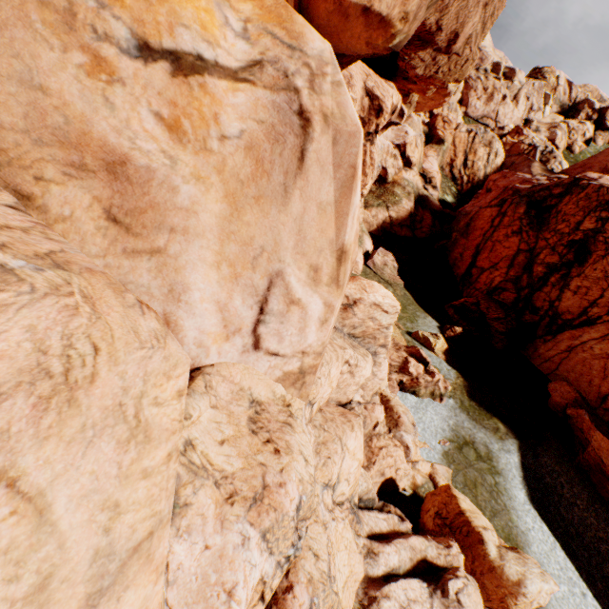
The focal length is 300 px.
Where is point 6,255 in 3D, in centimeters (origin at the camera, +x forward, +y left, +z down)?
(248, 243, -40)

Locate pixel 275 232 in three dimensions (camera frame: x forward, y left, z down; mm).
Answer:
(4090, 390, -965)

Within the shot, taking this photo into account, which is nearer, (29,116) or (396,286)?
(29,116)

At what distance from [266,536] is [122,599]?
1.56m

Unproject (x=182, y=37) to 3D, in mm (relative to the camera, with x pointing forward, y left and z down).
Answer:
(3576, 1436, -3135)

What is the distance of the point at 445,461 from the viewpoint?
45.4 feet

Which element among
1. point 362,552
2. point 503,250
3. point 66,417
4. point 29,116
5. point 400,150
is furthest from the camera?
point 400,150

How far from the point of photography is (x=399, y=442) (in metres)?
12.0

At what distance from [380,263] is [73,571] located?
978 inches

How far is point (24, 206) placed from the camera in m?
3.72

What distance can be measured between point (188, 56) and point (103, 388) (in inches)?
150

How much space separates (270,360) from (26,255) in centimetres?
287

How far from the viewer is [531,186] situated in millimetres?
26062

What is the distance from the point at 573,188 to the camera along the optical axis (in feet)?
73.2

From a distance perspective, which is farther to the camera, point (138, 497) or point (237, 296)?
point (237, 296)

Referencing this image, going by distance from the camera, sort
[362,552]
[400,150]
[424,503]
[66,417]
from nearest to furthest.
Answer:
[66,417] < [362,552] < [424,503] < [400,150]

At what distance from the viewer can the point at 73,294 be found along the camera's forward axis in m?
2.60

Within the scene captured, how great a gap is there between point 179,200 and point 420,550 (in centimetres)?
752

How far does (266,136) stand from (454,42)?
25.5 meters

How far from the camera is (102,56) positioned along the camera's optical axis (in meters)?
3.49

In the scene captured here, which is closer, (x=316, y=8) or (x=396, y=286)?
(x=316, y=8)

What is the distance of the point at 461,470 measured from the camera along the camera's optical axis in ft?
45.0

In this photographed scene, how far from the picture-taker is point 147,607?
2035 mm
